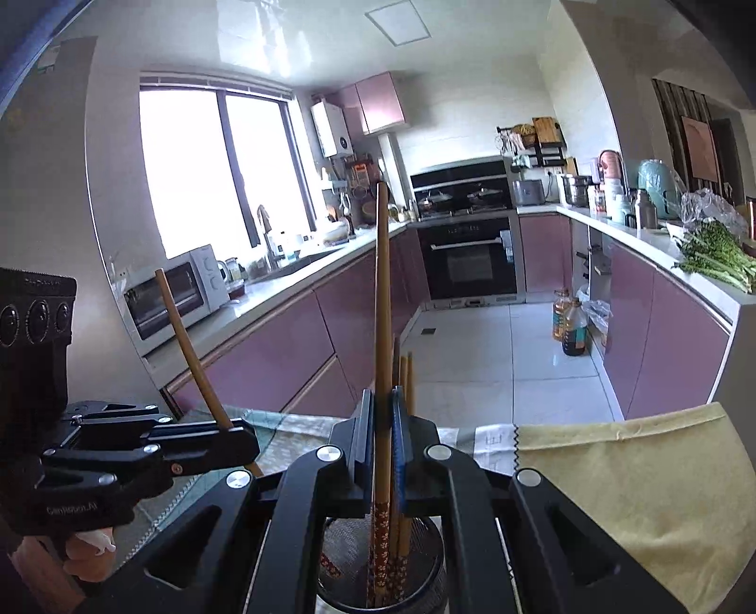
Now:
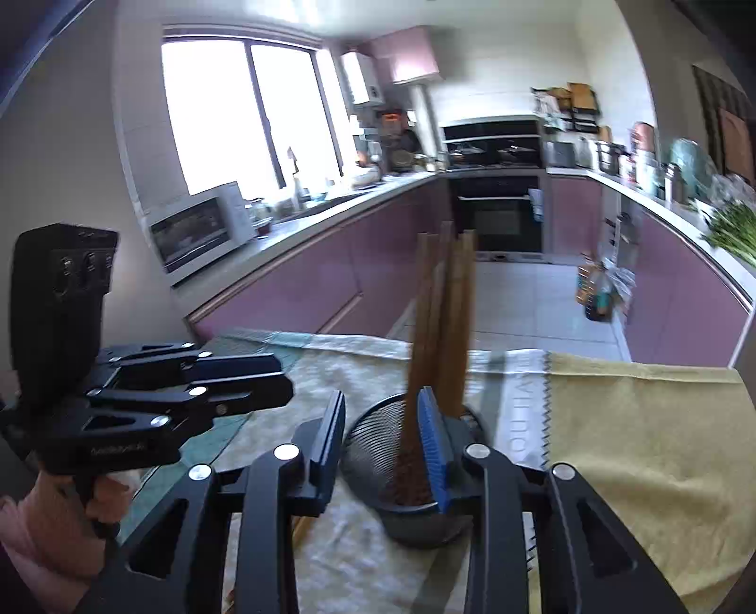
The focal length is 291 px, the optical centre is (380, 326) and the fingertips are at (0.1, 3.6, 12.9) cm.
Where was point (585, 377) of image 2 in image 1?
[555, 448]
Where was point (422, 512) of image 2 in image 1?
[394, 608]
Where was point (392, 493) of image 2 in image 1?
[362, 600]
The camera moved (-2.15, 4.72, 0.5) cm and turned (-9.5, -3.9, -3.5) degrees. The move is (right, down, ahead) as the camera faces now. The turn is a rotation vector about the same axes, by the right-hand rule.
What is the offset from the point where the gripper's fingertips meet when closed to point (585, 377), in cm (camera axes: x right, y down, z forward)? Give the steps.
Same point in image 1: (555, 448)
Lens distortion: too large to triangulate
Estimated depth ≈ 26.0 cm
Right of the camera ≈ 22.7 cm
Down from the camera ≈ 5.6 cm
Offset = (right, down, depth) − fingertips = (22.7, 5.6, 26.0) − (0.1, 3.6, 12.9) = (22.6, 2.0, 13.1) cm
Would the fingertips close on that exact spot? no
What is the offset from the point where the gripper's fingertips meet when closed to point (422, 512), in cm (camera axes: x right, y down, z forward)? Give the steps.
Same point in image 1: (394, 608)
Lens distortion: too large to triangulate
Estimated depth ≈ 12.3 cm
Right of the camera ≈ 2.1 cm
Down from the camera ≈ 9.3 cm
Offset = (right, down, depth) − fingertips = (2.1, 9.3, 12.3) − (0.1, 3.6, 12.9) = (2.0, 5.7, -0.6) cm
Would the fingertips close on that exact spot? no
